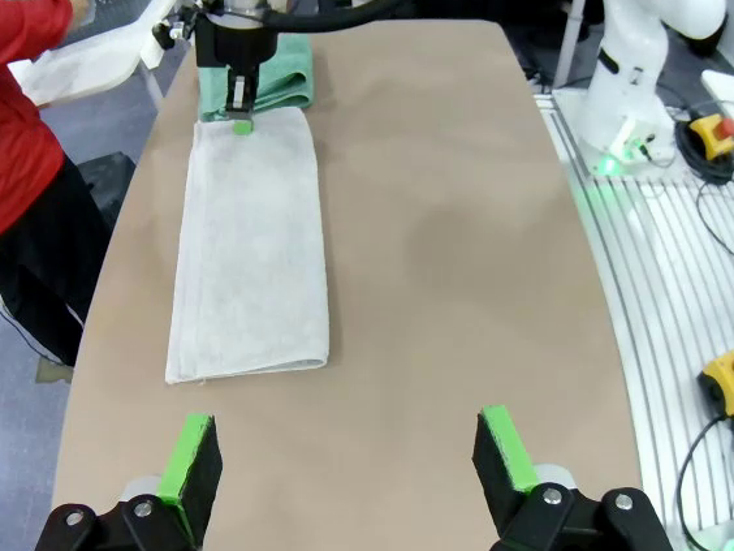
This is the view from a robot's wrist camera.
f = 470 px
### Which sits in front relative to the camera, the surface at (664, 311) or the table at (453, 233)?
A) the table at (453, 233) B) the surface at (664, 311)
A

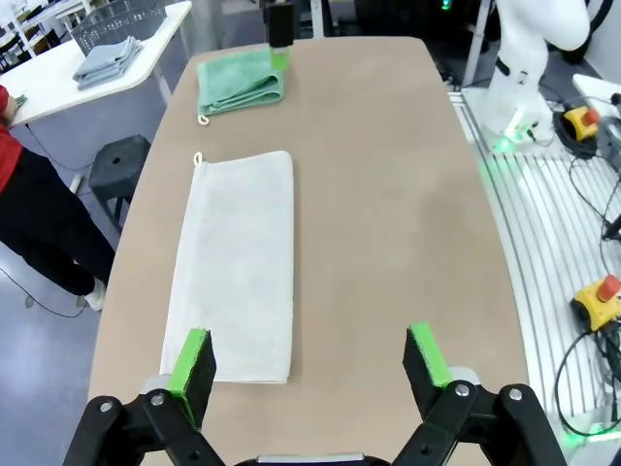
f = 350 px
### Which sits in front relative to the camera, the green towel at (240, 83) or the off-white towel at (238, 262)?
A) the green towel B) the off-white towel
B

